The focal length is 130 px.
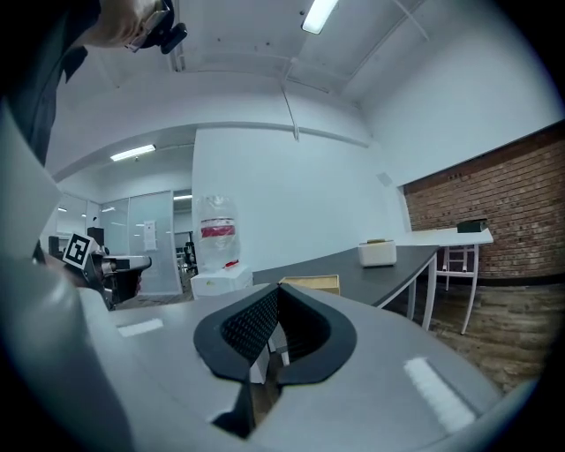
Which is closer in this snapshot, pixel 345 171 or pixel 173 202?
pixel 345 171

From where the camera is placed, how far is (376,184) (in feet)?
5.091

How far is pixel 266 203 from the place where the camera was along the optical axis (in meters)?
1.089

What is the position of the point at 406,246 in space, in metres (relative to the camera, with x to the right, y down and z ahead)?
(0.952, 0.184, 0.802)

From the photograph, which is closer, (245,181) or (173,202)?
(245,181)

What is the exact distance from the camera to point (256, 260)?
1005 millimetres

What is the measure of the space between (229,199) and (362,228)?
1.354 m

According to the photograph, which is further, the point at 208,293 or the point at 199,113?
the point at 199,113

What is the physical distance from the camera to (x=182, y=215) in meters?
3.108

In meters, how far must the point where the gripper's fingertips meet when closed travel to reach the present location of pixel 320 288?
0.355

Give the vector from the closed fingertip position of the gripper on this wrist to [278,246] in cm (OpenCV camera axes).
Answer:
(-2.7, 14.1, 96.3)

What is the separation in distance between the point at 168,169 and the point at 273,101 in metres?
2.904

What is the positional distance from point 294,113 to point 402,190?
69.13 inches

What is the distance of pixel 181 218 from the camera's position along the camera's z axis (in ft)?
10.162

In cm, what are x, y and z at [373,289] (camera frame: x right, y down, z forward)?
(34.9, 25.4, 42.2)

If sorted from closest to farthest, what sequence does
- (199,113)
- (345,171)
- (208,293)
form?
(208,293) < (199,113) < (345,171)

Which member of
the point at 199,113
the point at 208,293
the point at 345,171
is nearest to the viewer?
the point at 208,293

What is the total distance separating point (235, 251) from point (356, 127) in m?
2.203

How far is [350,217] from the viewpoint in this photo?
52.06 inches

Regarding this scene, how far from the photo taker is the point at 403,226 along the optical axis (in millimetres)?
1407

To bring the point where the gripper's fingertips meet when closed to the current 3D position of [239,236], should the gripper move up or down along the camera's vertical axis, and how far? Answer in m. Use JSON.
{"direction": "down", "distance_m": 0.049}

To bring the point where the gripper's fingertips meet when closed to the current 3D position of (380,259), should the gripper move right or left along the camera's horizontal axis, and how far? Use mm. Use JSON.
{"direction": "right", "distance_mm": 517}

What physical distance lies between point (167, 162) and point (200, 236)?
3.314 m

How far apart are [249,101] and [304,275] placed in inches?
69.62

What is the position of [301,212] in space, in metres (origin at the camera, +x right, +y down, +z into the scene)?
(0.166, -0.093, 1.168)

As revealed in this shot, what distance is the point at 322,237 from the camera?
1.195 meters

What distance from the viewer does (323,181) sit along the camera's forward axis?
4.222 ft
